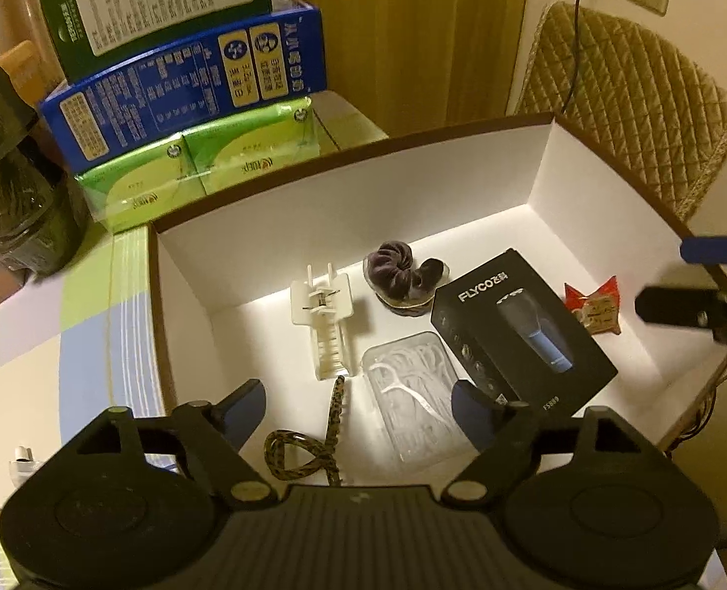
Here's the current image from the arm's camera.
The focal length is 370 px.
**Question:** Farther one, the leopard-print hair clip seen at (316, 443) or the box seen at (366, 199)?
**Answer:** The box

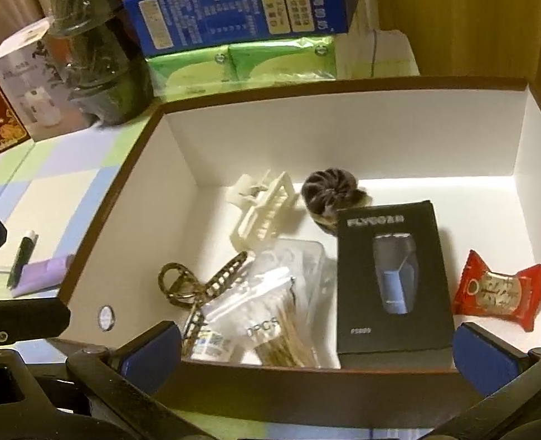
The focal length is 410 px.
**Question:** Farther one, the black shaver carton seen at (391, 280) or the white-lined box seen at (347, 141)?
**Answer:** The white-lined box

